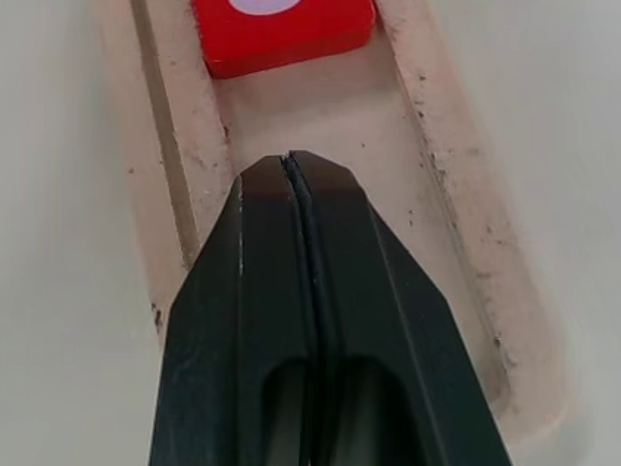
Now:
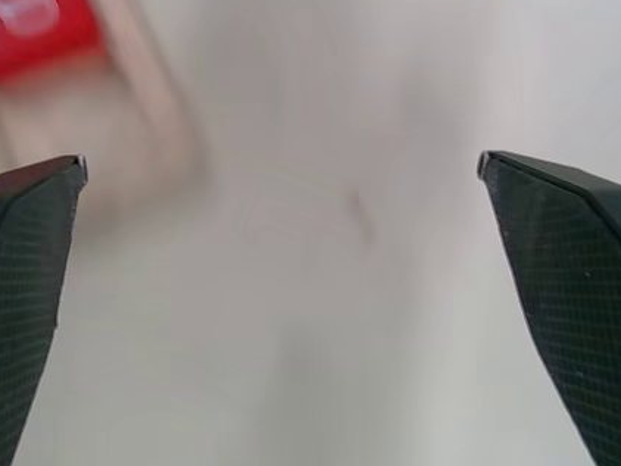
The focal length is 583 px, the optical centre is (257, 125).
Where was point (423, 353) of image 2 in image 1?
out of view
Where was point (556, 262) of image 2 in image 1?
on the gripper
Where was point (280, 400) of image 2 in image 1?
out of view
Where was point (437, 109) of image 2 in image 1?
out of view
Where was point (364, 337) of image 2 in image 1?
out of view
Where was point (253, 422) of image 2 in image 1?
out of view
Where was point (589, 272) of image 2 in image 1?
on the gripper
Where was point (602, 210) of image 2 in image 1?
on the gripper
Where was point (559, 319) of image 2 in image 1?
on the gripper
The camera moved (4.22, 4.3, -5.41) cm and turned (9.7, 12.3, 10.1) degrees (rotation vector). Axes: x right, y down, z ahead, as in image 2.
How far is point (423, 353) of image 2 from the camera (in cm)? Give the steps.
Match in image 1: out of view, so can't triangulate
Depth ≈ 12.7 cm
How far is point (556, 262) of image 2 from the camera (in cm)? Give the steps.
Match in image 1: it moves with the camera, so can't triangulate
Depth ≈ 7.8 cm
